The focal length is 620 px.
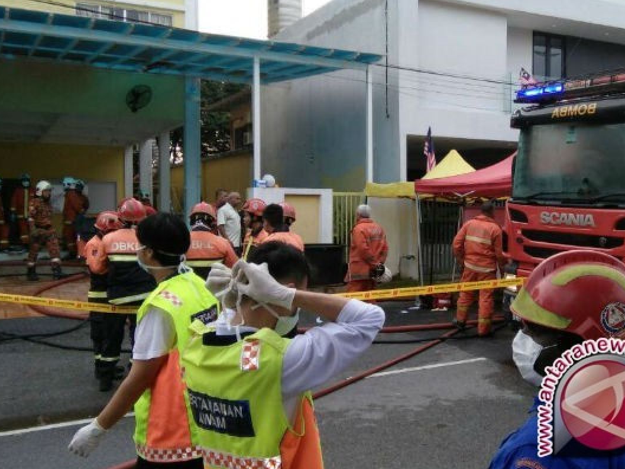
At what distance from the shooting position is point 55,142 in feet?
61.0

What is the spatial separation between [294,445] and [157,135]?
671 inches

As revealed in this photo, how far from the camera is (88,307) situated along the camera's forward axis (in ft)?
19.7

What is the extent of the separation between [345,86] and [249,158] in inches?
204

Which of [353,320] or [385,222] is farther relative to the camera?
[385,222]

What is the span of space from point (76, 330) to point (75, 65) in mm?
8106

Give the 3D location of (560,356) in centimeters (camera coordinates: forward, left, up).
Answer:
(136, -54, -27)

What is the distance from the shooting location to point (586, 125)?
254 inches

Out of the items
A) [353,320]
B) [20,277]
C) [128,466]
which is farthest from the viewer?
[20,277]

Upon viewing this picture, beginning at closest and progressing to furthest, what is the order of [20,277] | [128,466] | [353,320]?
[353,320]
[128,466]
[20,277]

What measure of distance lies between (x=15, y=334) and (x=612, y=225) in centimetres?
741

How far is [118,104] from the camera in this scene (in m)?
15.1

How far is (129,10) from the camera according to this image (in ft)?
63.4

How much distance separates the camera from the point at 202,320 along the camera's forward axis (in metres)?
2.67

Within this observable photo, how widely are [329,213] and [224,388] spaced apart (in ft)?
37.3

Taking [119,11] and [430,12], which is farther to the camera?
[119,11]

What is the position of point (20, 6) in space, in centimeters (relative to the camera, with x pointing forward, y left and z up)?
(1767, 823, 643)

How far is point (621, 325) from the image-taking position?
1.36 metres

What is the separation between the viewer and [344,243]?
13.9 m

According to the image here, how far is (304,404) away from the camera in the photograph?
2.02 metres

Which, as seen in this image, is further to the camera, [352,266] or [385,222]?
[385,222]

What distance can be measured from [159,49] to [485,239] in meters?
7.99

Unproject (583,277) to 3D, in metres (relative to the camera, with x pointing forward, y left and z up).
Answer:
(1.41, -0.62, -0.10)
